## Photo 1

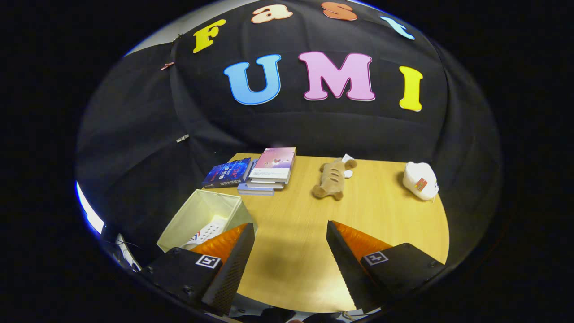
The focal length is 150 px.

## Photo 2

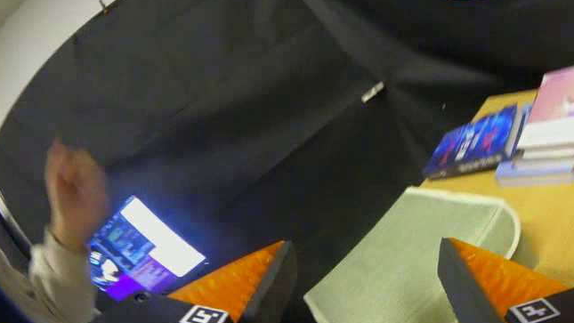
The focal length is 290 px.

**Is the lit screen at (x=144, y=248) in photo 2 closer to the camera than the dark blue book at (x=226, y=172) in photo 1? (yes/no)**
no

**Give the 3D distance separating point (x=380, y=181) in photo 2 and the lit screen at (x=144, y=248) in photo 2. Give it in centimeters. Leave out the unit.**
87.5

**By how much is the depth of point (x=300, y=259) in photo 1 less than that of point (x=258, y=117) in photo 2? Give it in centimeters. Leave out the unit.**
73.7

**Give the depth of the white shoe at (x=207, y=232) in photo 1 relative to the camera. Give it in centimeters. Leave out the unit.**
40.7

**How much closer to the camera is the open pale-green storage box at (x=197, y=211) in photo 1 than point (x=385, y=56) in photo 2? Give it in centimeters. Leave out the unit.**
61.1

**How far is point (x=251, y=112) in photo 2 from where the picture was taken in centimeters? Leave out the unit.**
108.0

